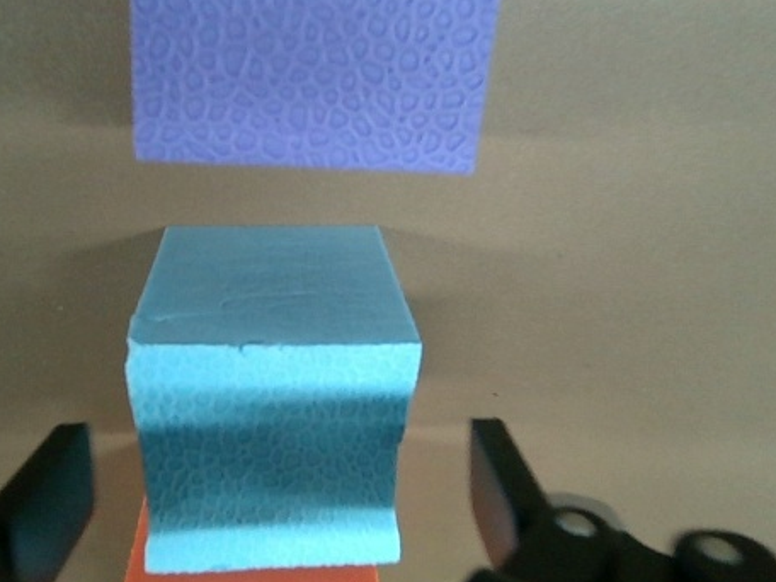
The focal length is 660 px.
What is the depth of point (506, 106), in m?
0.175
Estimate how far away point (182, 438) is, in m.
0.125
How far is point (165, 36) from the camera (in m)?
0.102
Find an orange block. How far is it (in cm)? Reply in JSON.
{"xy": [334, 581], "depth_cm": 16.2}
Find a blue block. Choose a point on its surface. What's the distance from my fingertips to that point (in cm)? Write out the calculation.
Where the fingertips would meet: at (282, 439), depth ~ 16.4 cm
Blue block: at (274, 363), depth ~ 12.1 cm
Forward = object depth - fingertip depth = 12.1 - 16.4 = -4.3 cm
Right of the fingertips ~ 0.1 cm
Down from the fingertips ~ -3.0 cm
Total distance = sqrt(forward**2 + right**2 + down**2) = sqrt((-4.3)**2 + 0.1**2 + (-3.0)**2) = 5.2 cm
